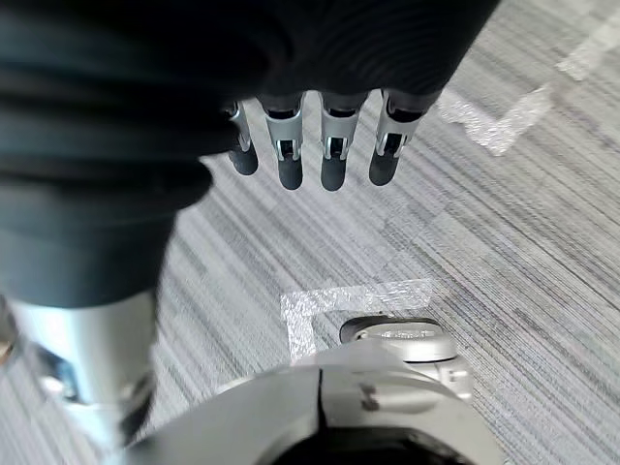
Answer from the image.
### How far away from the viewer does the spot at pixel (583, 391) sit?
481 mm

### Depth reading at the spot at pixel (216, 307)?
623 mm

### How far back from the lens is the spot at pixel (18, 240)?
80 mm

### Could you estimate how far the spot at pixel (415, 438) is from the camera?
120 mm

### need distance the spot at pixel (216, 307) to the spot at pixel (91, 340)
548 mm

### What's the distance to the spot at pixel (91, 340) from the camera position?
97 mm

